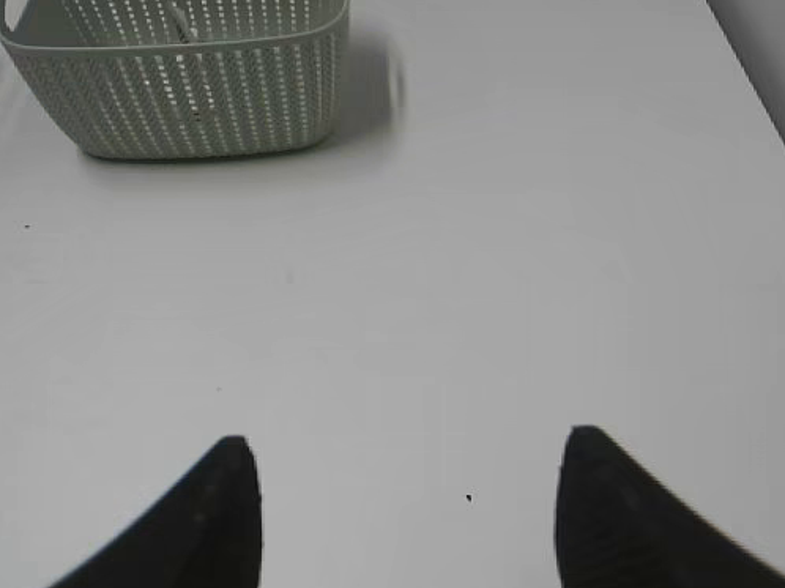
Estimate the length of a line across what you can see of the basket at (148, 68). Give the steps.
Physical size: about 18.5 cm
Edge pixels: (19, 70), (341, 70)
Apparent size = 341 - 19 = 322 px
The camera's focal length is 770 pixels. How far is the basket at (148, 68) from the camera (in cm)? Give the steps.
Distance from the camera = focal length * physical size / apparent size = 770 * 18.5 / 322 = 44.2 cm
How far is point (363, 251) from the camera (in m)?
0.456
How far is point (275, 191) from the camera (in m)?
0.491
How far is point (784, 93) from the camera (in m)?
0.551
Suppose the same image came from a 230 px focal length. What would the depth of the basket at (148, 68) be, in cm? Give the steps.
Distance from the camera = focal length * physical size / apparent size = 230 * 18.5 / 322 = 13.2 cm
